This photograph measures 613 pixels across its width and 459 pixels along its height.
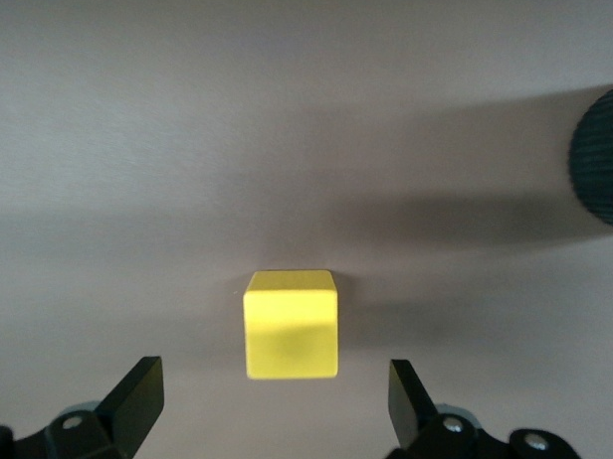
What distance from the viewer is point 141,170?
0.243 metres

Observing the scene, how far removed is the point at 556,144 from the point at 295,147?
16.8cm

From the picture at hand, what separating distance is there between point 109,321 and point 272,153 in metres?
0.155

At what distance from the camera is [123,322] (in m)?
0.254

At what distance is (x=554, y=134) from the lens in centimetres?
24.5

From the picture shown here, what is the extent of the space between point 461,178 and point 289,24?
14.5 centimetres

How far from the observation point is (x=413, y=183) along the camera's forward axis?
0.247m

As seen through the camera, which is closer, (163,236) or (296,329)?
(296,329)

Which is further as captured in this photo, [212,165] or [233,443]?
[233,443]

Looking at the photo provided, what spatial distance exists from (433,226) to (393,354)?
9.1cm

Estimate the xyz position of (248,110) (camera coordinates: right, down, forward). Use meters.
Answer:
(-0.036, -0.074, 0.239)

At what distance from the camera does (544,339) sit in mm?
262

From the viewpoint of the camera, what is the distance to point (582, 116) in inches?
9.61

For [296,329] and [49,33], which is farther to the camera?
[49,33]

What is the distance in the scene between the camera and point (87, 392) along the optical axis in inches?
10.23

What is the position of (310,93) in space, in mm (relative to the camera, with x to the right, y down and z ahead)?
(3, -84, 239)

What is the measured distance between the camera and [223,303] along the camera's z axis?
0.254 meters

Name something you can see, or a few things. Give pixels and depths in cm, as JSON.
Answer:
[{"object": "block", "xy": [290, 324], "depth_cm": 20.3}]
